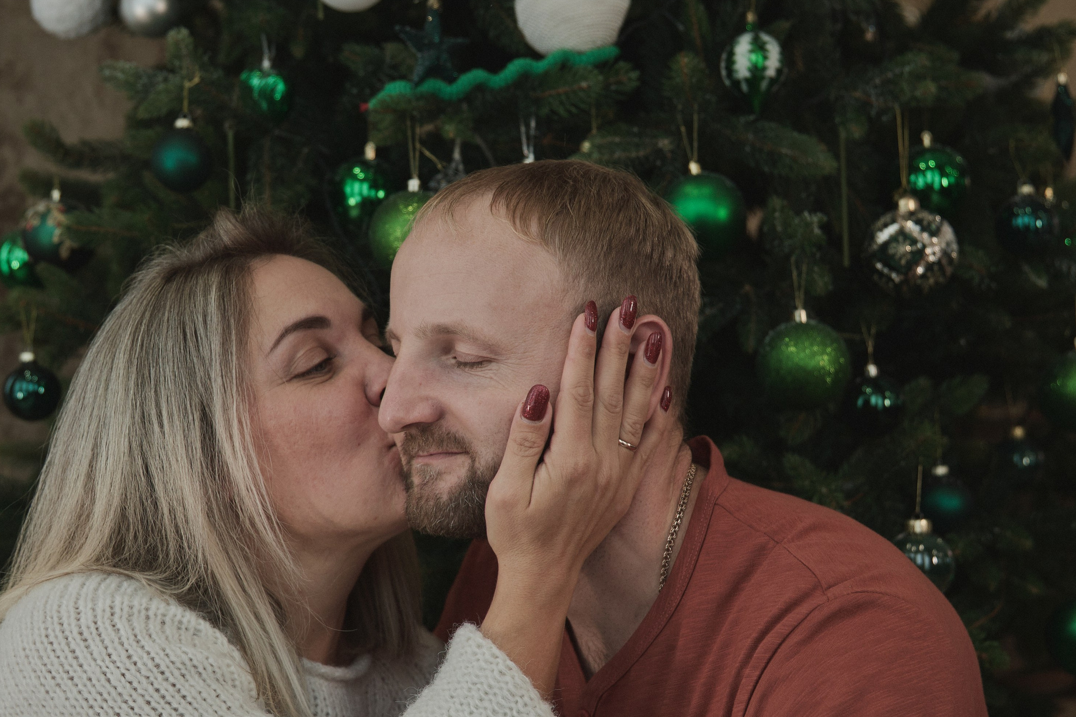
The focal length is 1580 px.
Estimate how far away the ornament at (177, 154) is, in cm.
153.0
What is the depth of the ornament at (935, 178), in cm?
150.0
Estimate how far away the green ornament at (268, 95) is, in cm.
174.0
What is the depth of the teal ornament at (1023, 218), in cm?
153.0
